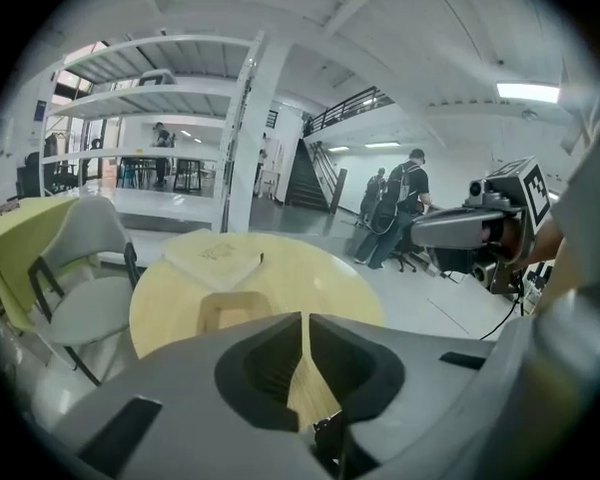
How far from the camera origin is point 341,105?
3.92 m

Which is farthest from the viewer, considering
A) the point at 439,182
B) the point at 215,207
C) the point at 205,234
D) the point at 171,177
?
the point at 171,177

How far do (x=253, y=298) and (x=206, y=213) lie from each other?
3.259 ft

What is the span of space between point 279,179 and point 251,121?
274.1 cm

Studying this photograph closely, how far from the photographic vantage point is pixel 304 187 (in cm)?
435.2

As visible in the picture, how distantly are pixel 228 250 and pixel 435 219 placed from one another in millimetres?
394

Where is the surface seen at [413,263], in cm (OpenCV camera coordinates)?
(237.7, 52.2, 267.2)

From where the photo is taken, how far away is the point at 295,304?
303 millimetres

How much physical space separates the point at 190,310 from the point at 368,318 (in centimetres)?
36.1

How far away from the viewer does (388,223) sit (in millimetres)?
1841

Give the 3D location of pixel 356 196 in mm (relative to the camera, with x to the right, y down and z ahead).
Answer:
(1988, -1539, 4925)

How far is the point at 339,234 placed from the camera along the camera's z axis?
238.9 centimetres

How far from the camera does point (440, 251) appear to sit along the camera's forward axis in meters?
0.15

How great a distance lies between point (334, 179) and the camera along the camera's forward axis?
423.8 cm

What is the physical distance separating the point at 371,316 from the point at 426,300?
2053mm

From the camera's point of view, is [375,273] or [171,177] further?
[171,177]

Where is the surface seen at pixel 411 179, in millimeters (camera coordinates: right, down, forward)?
(1377, -748, 1505)

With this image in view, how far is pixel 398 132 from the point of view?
2815mm

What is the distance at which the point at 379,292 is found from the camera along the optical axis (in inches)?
62.43

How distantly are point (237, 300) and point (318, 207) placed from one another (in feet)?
13.30

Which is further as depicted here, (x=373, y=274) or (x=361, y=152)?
(x=361, y=152)

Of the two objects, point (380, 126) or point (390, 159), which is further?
point (390, 159)

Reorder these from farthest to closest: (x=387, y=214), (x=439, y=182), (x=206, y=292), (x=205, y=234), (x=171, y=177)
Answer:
(x=171, y=177) → (x=439, y=182) → (x=387, y=214) → (x=205, y=234) → (x=206, y=292)
